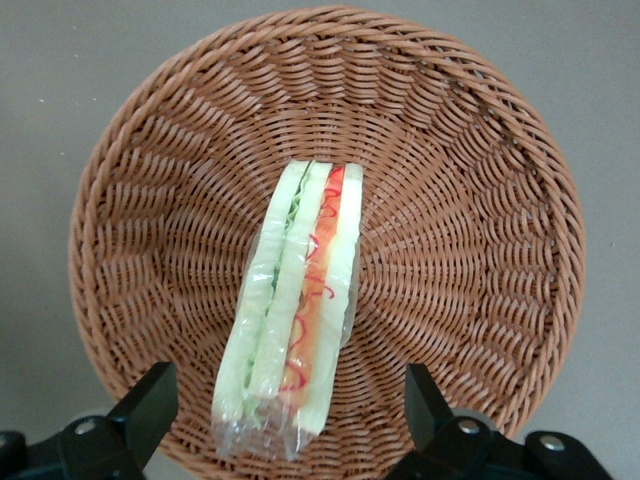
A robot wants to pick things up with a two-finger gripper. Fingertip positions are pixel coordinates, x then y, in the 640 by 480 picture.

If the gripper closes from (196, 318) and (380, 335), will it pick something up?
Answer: Yes

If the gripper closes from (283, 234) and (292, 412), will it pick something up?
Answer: No

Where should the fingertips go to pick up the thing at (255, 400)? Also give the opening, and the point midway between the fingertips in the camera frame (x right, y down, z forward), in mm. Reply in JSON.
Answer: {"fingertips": [[220, 308], [359, 340]], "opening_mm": 66, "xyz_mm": [-15, 37, 179]}

